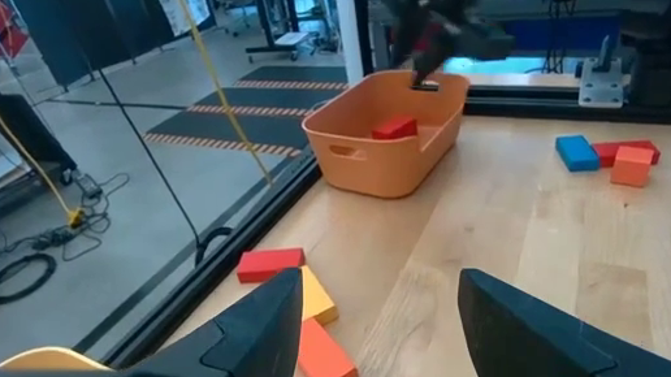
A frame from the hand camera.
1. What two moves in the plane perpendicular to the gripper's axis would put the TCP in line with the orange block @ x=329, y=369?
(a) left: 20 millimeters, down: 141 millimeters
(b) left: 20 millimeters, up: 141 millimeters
a
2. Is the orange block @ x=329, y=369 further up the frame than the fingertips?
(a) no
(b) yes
a
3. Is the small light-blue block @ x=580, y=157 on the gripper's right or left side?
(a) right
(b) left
a
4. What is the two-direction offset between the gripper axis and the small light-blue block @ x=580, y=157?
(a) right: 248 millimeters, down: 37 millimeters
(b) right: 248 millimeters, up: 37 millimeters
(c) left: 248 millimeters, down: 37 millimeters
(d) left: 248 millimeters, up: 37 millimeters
a
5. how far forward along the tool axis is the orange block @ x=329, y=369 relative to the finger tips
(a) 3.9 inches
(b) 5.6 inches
b
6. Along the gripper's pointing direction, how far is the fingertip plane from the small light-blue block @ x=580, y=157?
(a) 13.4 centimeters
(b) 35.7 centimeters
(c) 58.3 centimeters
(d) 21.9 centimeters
b
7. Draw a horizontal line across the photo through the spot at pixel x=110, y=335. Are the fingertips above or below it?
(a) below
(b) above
b
